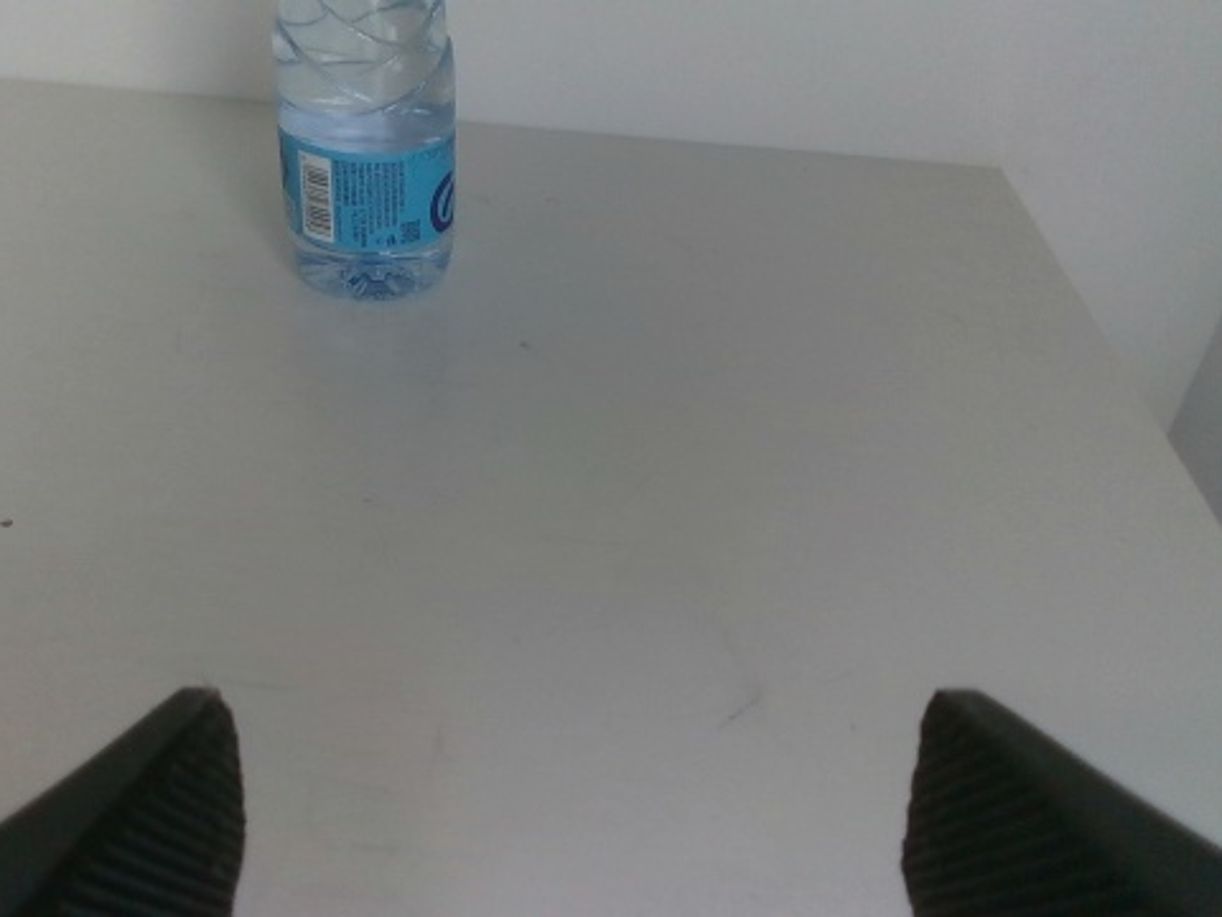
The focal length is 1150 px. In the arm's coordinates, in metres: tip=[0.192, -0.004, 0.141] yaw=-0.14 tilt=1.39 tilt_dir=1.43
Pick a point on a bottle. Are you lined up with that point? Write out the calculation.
Bottle: pixel (360, 49)
Where the gripper would land if lowered straight down: below the picture
Offset right in the picture ≈ -0.064 m
Offset up in the picture ≈ 0.334 m
Picture right, in the arm's axes = (cos(yaw), sin(yaw)) = (cos(-0.14), sin(-0.14)) = (0.990, -0.140)
Picture up, in the arm's axes = (-sin(yaw), cos(yaw)) = (0.140, 0.990)
Move = offset right × picture right + offset up × picture up = -0.064 × (0.990, -0.140) + 0.334 × (0.140, 0.990) = (-0.017, 0.340) m
Target = tip + move = (0.192, -0.004) + (-0.017, 0.340) = (0.175, 0.336) m
Length of the move = √((-0.017)² + 0.340²) = 0.340 m
Lined up (within 0.02 m)? 0.340 ≥ 0.02, so no
